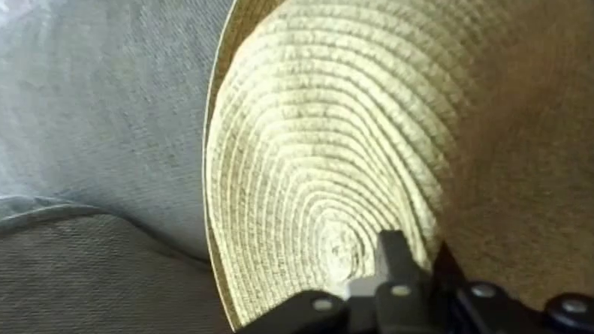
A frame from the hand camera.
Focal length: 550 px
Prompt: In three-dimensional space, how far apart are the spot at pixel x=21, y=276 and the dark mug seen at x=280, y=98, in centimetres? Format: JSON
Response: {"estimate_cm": null}

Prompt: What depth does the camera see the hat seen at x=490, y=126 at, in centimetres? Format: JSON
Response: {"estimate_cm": 16.3}

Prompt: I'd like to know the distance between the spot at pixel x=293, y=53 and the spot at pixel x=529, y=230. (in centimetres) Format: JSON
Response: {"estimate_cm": 10.0}

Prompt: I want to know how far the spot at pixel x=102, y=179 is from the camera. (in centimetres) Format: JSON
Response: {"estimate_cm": 43.0}

